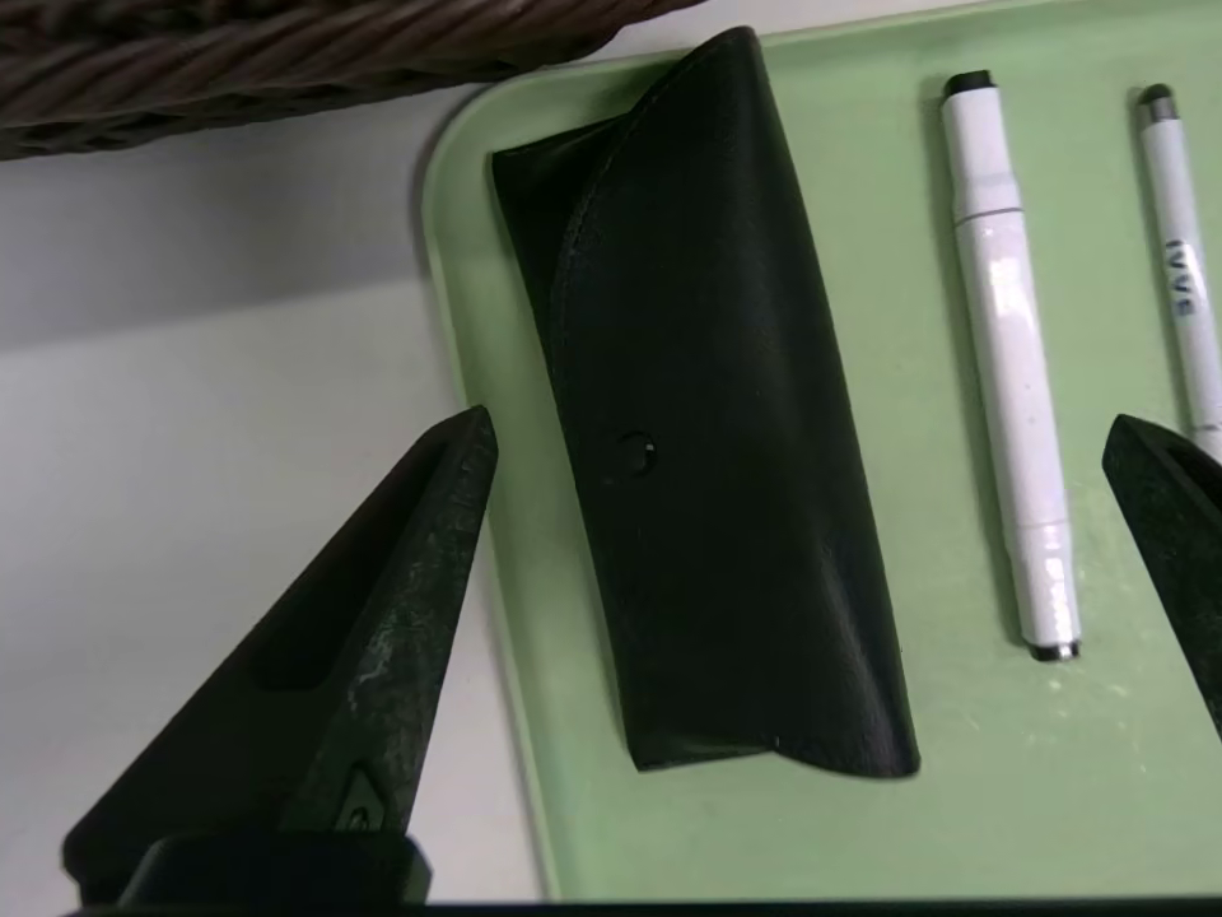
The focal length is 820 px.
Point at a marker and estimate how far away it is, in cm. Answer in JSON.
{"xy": [1006, 355], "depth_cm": 20.9}
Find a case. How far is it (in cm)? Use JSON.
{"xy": [700, 419], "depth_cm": 18.0}
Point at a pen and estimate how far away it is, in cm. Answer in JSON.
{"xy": [1183, 269], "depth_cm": 21.7}
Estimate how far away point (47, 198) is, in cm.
21.3
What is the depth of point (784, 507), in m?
0.178
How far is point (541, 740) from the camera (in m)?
0.217
